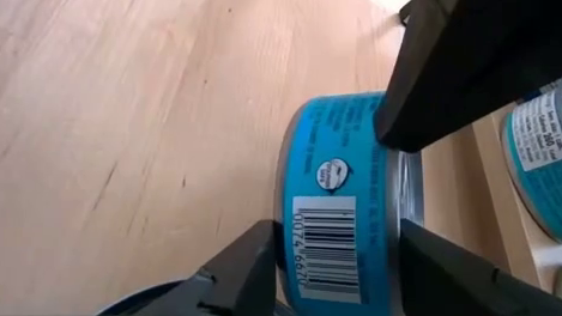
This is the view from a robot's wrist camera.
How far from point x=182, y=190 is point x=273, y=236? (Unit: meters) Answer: 0.049
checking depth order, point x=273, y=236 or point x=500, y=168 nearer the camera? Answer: point x=273, y=236
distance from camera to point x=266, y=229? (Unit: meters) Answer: 0.098
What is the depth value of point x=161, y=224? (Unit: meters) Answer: 0.126
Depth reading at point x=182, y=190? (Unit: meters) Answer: 0.135
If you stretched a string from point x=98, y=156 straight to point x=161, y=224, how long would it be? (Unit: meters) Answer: 0.029
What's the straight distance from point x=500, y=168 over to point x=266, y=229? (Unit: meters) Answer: 0.160
